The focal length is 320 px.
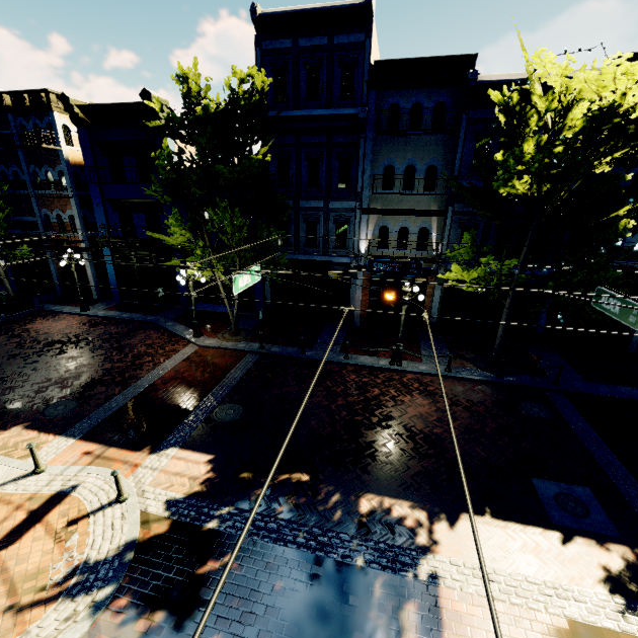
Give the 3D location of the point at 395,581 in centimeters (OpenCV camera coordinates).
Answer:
(147, 505, 622)

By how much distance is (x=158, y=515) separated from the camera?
7.39 m

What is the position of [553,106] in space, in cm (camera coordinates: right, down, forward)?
(619, -560, 859)

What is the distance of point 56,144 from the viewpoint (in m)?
18.4

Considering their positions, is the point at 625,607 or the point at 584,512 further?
the point at 584,512

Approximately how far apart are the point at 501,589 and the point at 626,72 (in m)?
10.9

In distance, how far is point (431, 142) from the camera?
14.8 meters

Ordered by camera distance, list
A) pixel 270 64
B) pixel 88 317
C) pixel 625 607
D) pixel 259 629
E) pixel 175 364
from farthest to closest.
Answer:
pixel 88 317
pixel 270 64
pixel 175 364
pixel 625 607
pixel 259 629

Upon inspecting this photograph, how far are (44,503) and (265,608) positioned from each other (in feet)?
19.2

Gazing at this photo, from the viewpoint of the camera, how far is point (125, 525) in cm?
714

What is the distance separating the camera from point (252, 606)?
580 cm

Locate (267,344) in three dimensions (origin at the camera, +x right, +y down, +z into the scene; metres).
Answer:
(-2.46, 1.24, 15.63)

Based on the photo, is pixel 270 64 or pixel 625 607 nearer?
pixel 625 607

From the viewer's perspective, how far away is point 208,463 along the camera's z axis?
29.1 ft

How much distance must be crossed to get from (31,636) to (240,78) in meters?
15.0

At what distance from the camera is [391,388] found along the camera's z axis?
12530mm

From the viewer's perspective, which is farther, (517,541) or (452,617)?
(517,541)

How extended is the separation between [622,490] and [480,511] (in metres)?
3.99

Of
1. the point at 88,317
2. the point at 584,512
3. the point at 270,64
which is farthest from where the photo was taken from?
the point at 88,317

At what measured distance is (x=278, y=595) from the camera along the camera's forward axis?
5956 mm

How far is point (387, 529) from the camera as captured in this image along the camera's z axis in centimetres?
721

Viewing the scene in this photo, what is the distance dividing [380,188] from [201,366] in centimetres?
1184

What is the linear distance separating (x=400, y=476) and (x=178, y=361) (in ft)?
33.9
